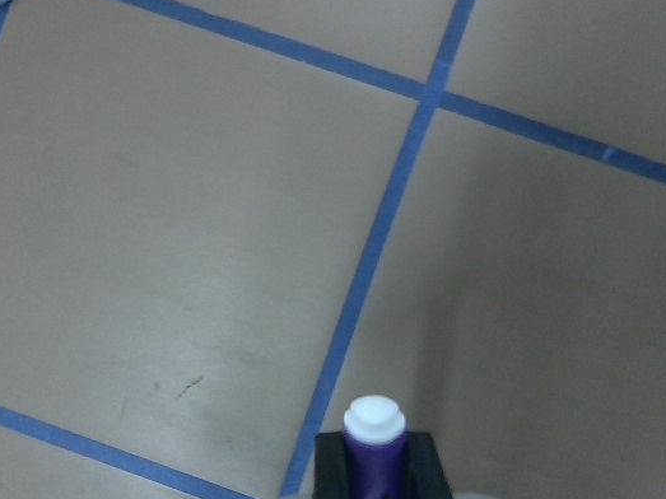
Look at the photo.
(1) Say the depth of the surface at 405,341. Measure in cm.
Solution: 31.9 cm
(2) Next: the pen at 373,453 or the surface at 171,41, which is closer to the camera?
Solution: The pen at 373,453
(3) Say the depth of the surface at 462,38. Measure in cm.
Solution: 32.2 cm
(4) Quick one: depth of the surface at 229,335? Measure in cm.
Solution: 32.0 cm
